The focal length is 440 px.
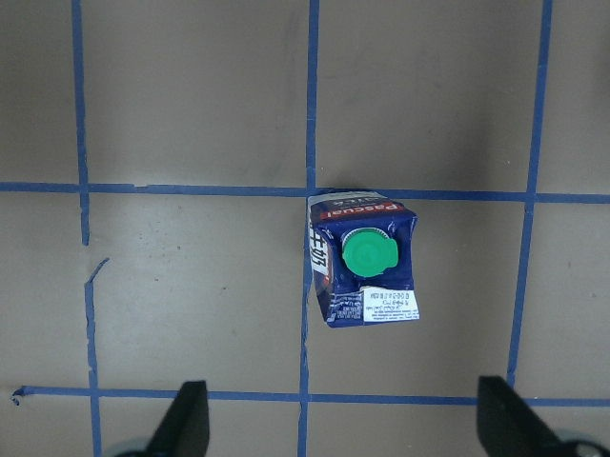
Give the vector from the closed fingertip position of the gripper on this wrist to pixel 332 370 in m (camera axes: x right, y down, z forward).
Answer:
(0.014, 0.110, 0.354)

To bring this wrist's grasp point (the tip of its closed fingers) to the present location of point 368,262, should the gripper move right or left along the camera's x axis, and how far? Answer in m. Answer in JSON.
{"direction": "right", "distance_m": 0.027}

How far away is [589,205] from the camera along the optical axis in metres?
0.48

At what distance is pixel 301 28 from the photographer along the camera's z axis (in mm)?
454

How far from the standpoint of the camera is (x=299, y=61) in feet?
1.51

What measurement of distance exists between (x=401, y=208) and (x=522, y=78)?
0.26 metres

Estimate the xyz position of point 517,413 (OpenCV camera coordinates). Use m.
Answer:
(0.056, 0.051, 0.119)

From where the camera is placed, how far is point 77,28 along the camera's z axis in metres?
0.45

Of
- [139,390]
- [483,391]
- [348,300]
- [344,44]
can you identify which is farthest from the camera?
[139,390]

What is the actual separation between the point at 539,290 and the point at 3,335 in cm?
61.9

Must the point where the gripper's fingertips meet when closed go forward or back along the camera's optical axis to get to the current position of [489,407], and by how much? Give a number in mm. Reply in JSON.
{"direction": "back", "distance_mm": 24}

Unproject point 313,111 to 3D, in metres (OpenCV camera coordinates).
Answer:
(0.002, -0.121, 0.467)

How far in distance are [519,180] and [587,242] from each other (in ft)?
0.35

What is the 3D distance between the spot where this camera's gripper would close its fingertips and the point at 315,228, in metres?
0.16

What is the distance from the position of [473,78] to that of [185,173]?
0.32 m

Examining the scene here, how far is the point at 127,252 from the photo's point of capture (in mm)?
492

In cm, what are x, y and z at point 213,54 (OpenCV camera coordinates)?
(-10.1, -17.8, 45.8)

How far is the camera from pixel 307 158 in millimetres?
475

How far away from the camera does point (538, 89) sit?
46.3cm

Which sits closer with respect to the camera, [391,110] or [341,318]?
[341,318]

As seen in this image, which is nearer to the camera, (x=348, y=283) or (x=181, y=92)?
(x=348, y=283)

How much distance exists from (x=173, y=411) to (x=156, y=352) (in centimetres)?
42.3

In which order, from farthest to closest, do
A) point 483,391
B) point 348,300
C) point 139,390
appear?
point 139,390, point 348,300, point 483,391

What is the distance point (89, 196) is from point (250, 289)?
20.4cm

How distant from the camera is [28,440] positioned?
0.53 m

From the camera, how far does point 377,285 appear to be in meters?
0.29
